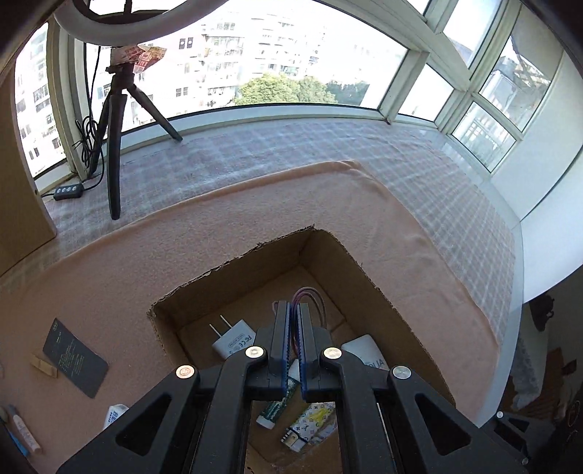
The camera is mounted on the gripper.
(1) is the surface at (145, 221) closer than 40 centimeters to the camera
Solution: yes
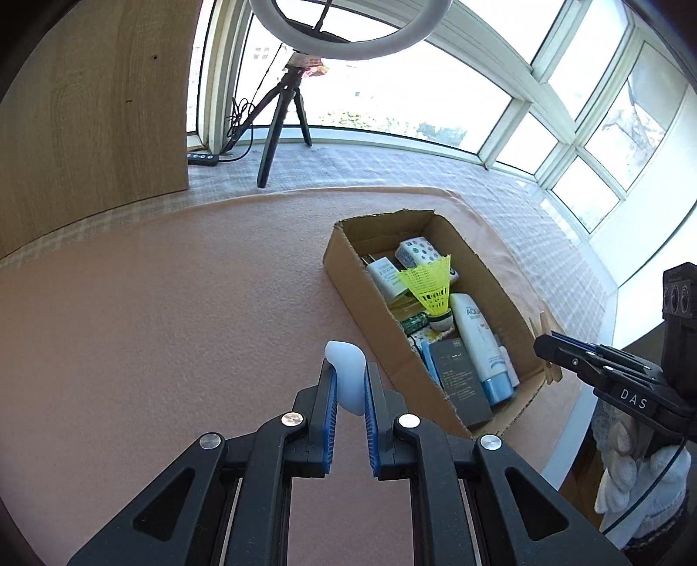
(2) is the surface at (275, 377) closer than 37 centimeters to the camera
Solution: yes
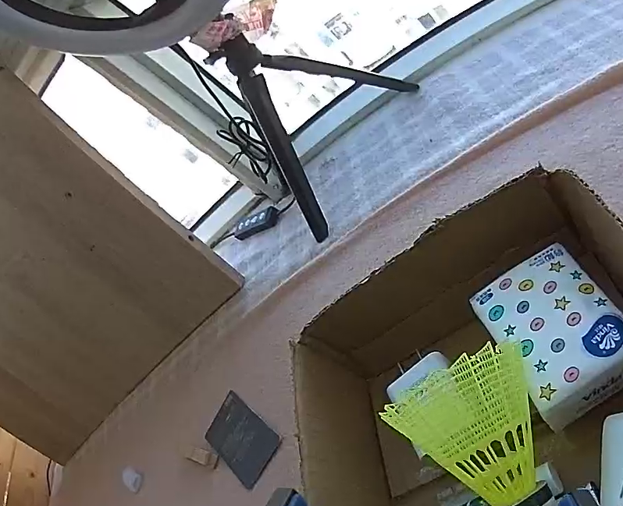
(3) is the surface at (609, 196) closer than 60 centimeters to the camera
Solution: yes
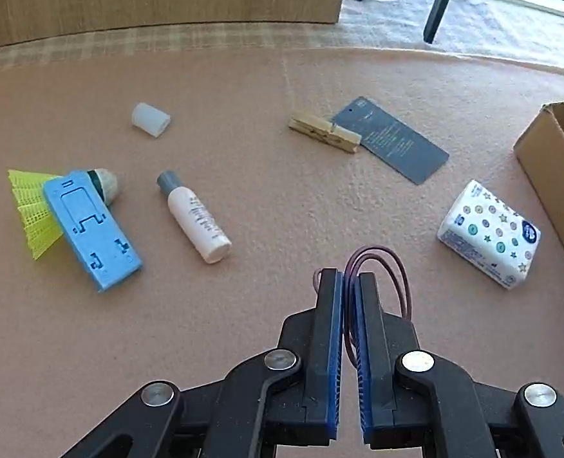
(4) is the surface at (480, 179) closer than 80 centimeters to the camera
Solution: yes
